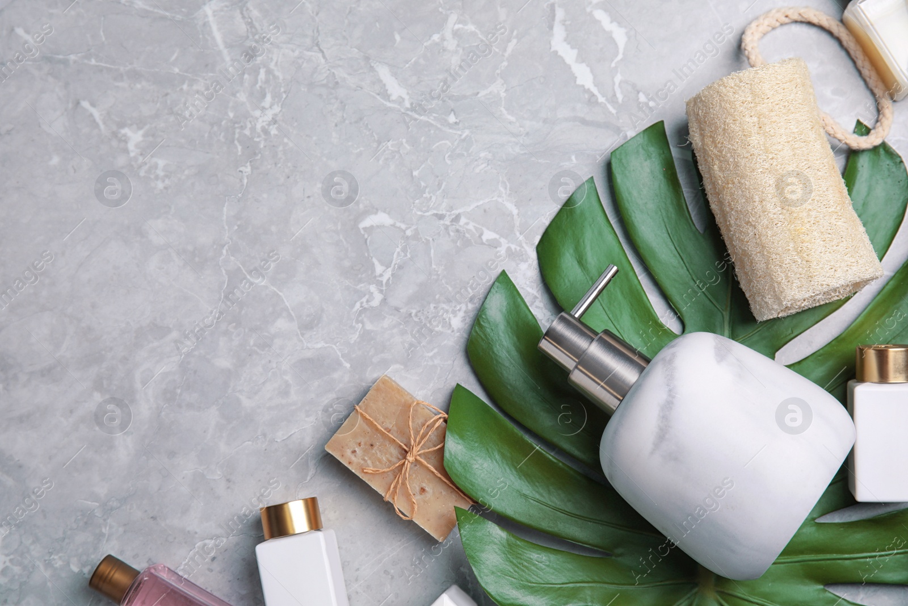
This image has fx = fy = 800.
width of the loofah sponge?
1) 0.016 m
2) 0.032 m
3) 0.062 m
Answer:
3)
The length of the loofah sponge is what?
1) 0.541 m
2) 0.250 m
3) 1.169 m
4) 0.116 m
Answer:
4)
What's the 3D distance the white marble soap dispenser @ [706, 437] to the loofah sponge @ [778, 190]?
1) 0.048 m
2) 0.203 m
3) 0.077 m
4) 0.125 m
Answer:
4)
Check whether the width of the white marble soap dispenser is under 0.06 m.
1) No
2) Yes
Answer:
1)
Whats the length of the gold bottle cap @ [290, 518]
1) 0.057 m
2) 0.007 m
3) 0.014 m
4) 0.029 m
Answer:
4)
